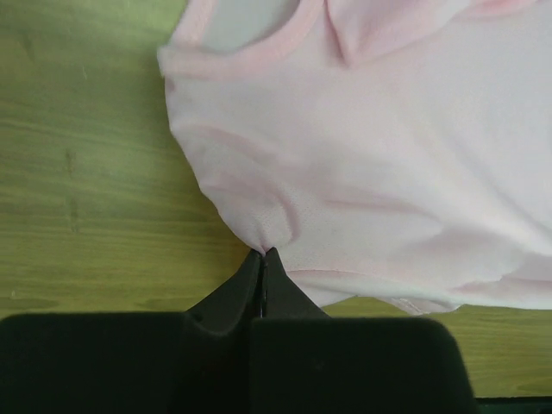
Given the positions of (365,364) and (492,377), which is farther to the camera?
(492,377)

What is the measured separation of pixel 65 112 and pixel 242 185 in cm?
10.3

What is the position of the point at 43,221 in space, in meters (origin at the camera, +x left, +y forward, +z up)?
(0.140, 0.199, -0.006)

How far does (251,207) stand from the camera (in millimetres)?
184

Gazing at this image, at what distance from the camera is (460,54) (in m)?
0.206

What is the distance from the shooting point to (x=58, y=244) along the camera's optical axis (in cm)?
20.7

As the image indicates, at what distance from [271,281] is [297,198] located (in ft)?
0.323

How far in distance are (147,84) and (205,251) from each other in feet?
0.360

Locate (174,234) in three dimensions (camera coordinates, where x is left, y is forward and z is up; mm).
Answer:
(68, 221, -15)

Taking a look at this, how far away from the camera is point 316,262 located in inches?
8.17

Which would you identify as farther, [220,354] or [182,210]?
[182,210]

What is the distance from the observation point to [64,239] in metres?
0.206

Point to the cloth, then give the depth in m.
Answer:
(362, 155), 0.195 m

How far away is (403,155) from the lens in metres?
0.202

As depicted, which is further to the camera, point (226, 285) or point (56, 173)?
point (56, 173)

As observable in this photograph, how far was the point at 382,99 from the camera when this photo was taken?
192 mm

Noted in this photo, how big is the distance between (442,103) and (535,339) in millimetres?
311

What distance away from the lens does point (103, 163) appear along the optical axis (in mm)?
194
